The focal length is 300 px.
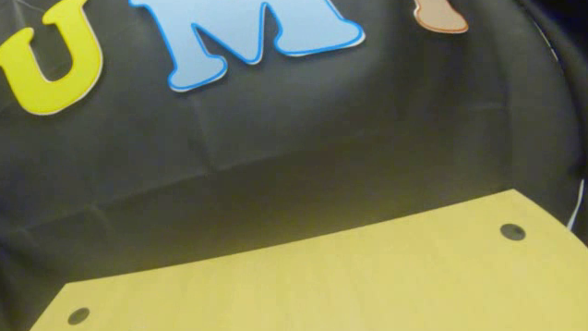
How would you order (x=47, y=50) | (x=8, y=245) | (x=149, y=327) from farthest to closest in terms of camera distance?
(x=8, y=245)
(x=47, y=50)
(x=149, y=327)

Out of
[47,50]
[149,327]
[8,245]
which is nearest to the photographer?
[149,327]

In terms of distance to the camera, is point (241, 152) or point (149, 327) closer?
point (149, 327)

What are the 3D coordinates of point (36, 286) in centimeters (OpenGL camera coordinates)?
(-73.0, -35.8, -53.9)

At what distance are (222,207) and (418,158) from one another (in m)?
0.394

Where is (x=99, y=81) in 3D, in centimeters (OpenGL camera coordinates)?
(-35.9, 21.8, -48.2)

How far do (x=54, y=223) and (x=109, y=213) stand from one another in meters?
0.174

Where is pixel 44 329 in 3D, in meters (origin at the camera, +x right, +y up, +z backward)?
(-0.477, -0.345, -0.335)

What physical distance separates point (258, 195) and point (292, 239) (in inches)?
4.76

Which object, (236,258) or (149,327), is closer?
(149,327)

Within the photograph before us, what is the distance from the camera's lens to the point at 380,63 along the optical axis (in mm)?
492

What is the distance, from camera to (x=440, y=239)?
17.98 inches

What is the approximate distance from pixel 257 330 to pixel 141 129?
44.8 centimetres

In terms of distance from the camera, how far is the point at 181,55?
1.599 feet

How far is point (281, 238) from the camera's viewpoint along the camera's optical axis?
0.562 metres

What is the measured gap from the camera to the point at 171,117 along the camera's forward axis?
510 millimetres

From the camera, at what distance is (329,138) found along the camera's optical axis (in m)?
0.523

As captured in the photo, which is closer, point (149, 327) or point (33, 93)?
point (149, 327)

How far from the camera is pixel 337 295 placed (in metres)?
0.369

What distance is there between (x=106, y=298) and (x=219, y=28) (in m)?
0.634

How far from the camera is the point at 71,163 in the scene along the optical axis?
50.4cm

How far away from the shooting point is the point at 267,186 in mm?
540

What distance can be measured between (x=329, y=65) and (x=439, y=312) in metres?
0.444
